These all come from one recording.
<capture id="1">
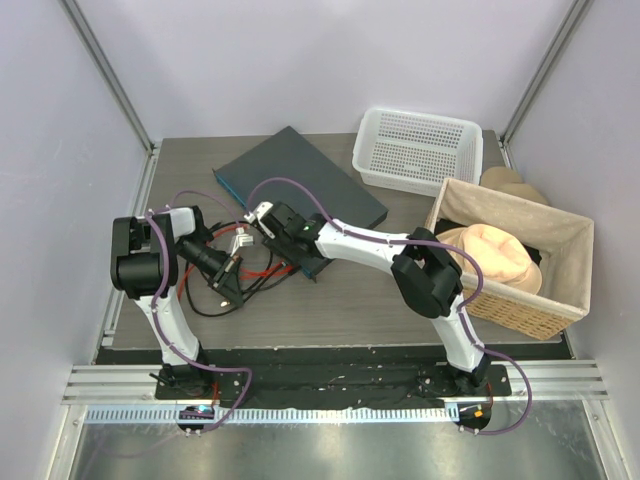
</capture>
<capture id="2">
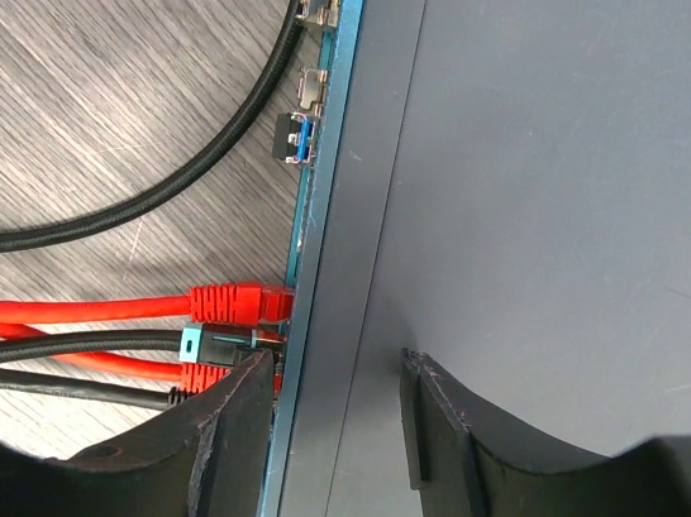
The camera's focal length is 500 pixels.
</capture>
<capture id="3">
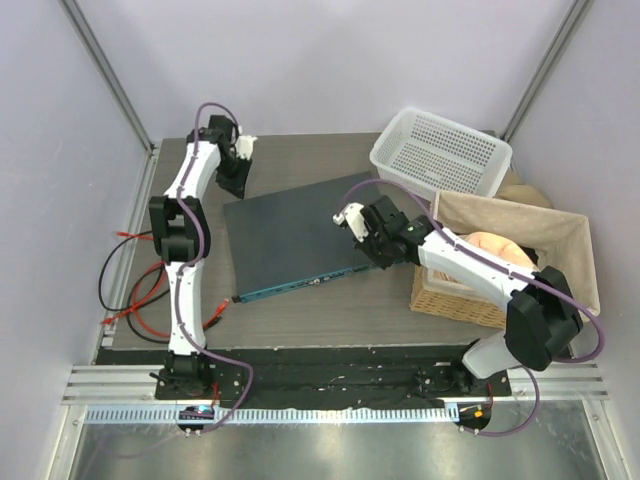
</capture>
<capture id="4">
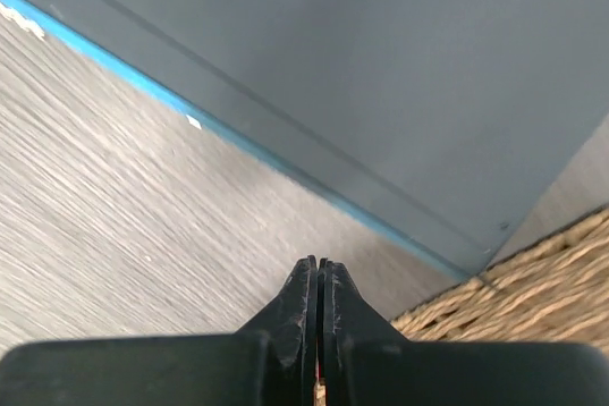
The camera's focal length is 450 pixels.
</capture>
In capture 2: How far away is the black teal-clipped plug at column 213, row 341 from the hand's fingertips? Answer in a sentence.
The distance separating the black teal-clipped plug at column 213, row 341 from the fingertips is 3.7cm.
